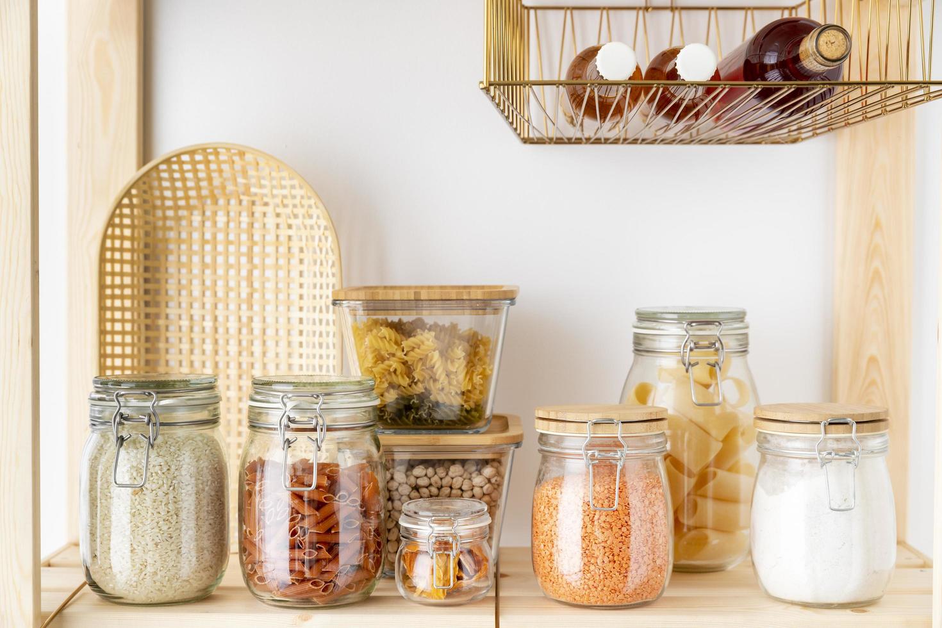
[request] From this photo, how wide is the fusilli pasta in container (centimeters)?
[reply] 14.6
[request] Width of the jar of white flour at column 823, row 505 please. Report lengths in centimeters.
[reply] 10.6
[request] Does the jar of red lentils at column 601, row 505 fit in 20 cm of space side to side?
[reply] Yes.
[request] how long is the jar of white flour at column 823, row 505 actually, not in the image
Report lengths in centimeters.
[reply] 15.2
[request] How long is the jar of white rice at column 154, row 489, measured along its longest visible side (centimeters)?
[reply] 17.4
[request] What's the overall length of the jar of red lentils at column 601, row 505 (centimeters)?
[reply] 15.2
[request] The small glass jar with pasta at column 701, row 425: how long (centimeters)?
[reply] 22.0
